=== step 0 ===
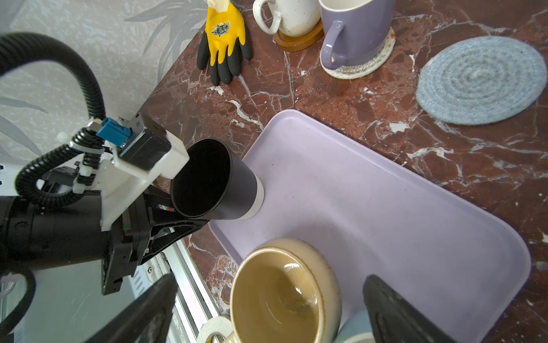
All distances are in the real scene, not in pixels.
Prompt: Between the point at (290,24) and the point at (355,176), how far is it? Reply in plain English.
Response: My estimate is 26 cm.

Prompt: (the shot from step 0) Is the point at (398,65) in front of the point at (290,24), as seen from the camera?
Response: Yes

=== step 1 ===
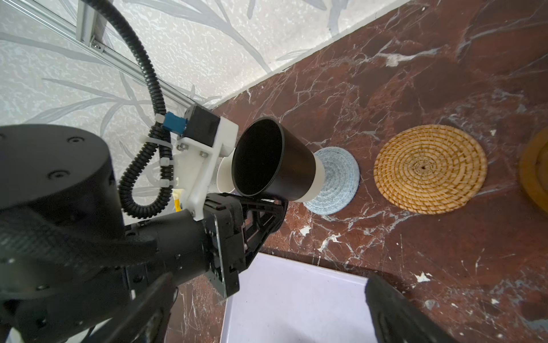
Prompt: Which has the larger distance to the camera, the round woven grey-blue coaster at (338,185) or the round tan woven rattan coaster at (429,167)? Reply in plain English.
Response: I'd go with the round woven grey-blue coaster.

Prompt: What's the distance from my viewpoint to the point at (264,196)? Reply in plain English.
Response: Close to 21 cm.

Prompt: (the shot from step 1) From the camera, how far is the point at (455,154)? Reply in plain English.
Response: Approximately 22 cm.

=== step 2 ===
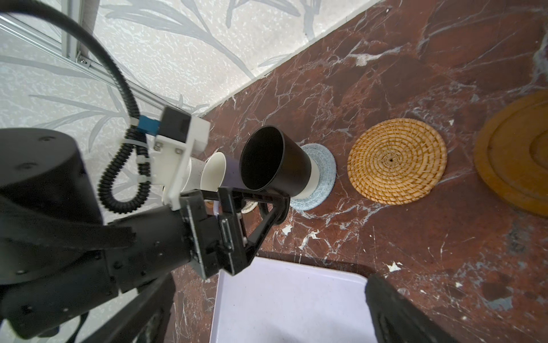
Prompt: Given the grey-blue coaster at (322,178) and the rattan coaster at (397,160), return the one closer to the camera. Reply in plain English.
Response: It's the rattan coaster.

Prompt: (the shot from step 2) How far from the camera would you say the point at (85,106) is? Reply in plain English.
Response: 62 cm or so.

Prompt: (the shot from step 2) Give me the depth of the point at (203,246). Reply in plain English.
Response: 16 cm or so.

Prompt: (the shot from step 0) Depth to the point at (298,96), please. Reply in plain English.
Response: Roughly 32 cm from the viewpoint.

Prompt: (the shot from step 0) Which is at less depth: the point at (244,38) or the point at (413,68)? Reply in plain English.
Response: The point at (413,68), I think.

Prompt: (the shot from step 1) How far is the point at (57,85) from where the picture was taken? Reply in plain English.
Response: Roughly 55 cm.

